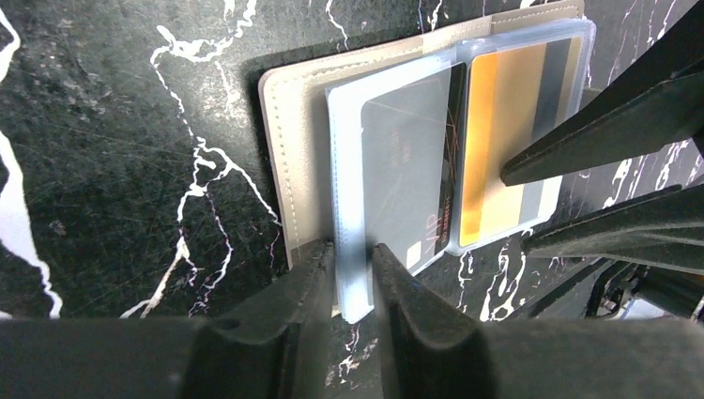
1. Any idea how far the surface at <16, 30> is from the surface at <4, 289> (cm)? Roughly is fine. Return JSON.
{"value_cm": 6}
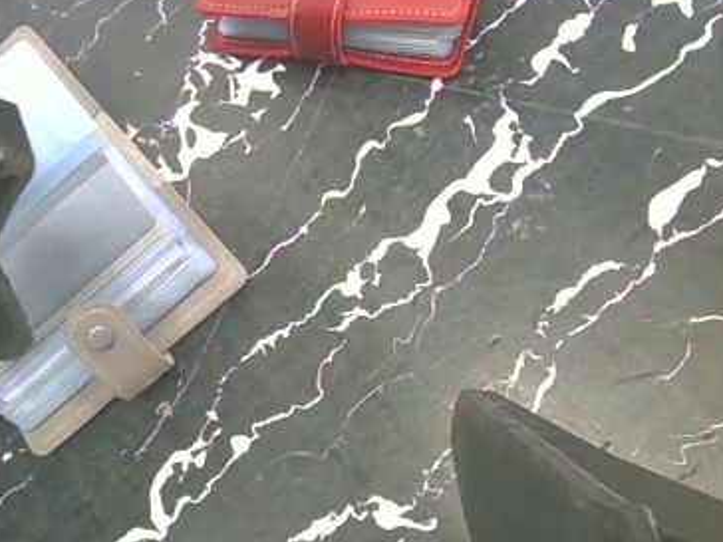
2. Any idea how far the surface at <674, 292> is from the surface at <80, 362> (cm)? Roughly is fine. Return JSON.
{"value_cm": 20}
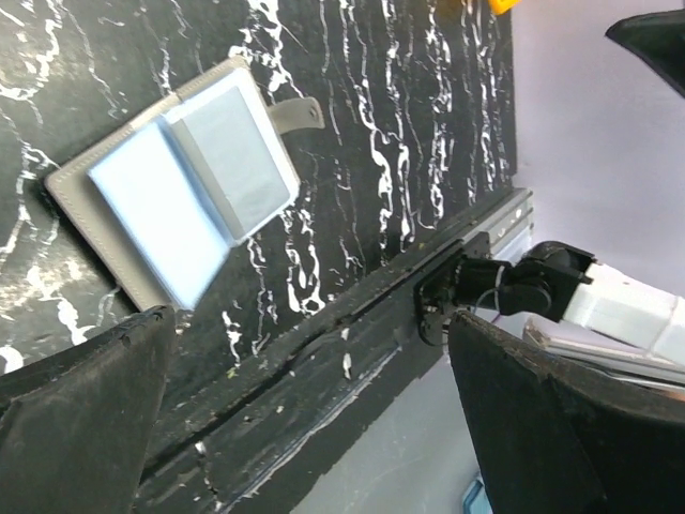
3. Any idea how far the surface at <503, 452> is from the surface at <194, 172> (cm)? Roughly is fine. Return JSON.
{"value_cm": 23}
